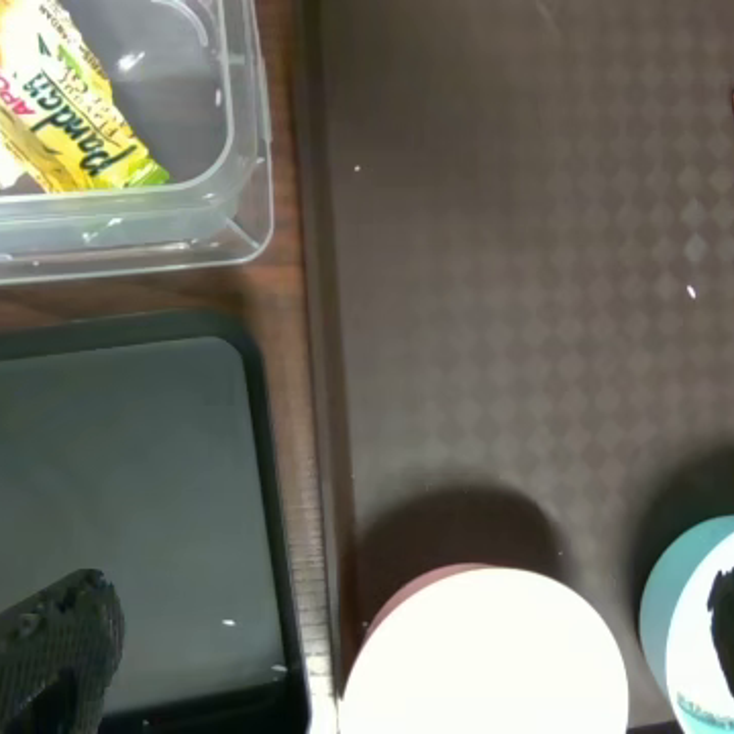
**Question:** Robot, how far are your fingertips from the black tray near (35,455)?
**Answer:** 239 millimeters.

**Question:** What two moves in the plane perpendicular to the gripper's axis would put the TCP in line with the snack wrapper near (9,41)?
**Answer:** 148 millimeters to the left, 74 millimeters up.

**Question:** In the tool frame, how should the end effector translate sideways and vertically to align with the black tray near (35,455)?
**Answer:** 157 millimeters to the left, 82 millimeters down.

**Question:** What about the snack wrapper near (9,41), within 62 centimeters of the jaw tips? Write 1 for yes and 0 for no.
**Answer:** 1

